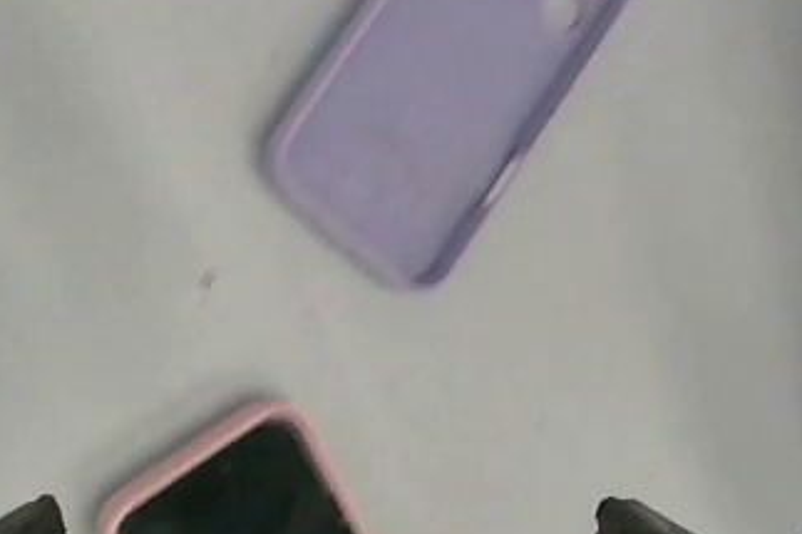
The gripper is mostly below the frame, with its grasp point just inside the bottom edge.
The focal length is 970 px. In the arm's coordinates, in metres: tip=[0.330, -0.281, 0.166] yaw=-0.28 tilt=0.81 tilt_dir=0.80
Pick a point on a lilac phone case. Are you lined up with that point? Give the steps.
Lilac phone case: at (398, 142)
Going straight down, the gripper lands at: (95, 384)
Gap right in the image ≈ 0.101 m
Gap up in the image ≈ 0.073 m
Image right, in the arm's axes = (cos(yaw), sin(yaw)) = (cos(-0.28), sin(-0.28)) = (0.961, -0.276)
Image up, in the arm's axes = (-sin(yaw), cos(yaw)) = (0.276, 0.961)
Move = gap right × image right + gap up × image up = 0.101 × (0.961, -0.276) + 0.073 × (0.276, 0.961) = (0.117, 0.042) m
Goal = tip + move = (0.330, -0.281) + (0.117, 0.042) = (0.447, -0.239) m
Distance to move = √(0.117² + 0.042²) = 0.124 m
Lined up (within 0.02 m)? 0.124 ≥ 0.02, so no
